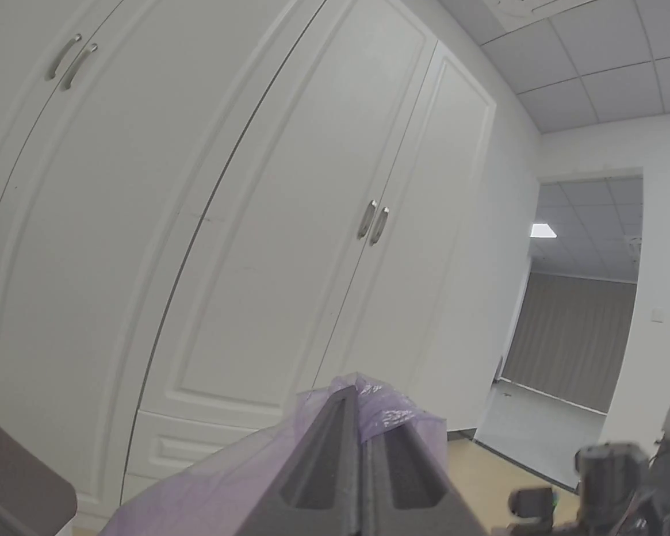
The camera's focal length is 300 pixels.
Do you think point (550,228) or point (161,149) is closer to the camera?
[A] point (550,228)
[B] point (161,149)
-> [B] point (161,149)
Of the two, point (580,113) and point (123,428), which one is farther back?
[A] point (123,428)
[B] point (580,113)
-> [B] point (580,113)
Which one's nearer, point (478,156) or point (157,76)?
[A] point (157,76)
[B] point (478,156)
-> [A] point (157,76)
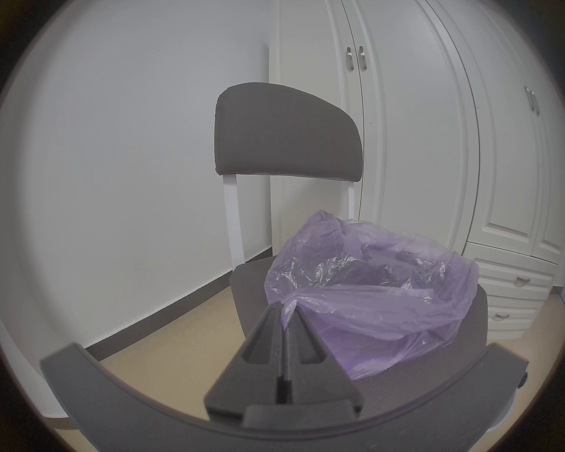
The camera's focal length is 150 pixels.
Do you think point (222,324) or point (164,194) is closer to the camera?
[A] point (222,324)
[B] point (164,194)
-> [B] point (164,194)
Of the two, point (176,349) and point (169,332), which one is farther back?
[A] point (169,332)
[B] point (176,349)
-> [A] point (169,332)
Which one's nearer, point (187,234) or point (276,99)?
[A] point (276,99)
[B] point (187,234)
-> [A] point (276,99)
